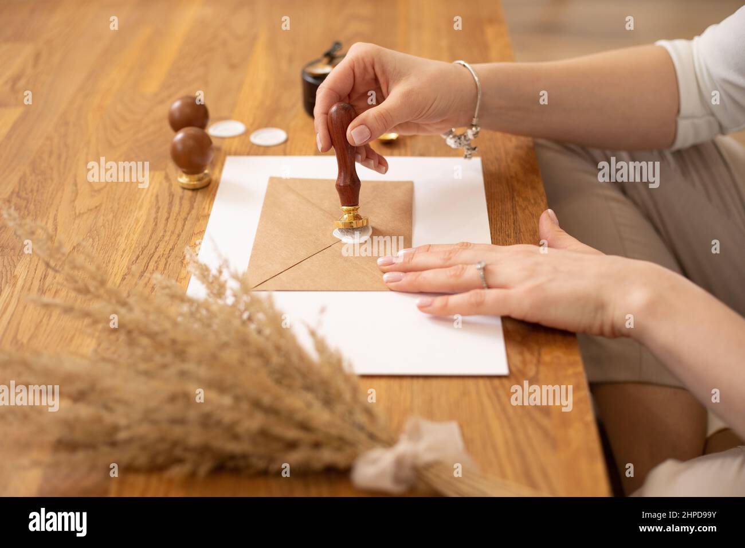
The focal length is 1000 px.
Q1. What's the distance between the silver charm bracelet near x=474, y=126 and the white paper sheet near x=379, y=310?
A1. About 0.21 m.

Q2. Please estimate the real-world length of the wax seal stamp near x=347, y=177, taking its longest visible dimension.
A2. About 0.09 m.

Q3. If I drew a straight line from the wax seal stamp near x=347, y=177 to the beige fabric ribbon near x=409, y=455, how long would it be?
A3. About 0.24 m.

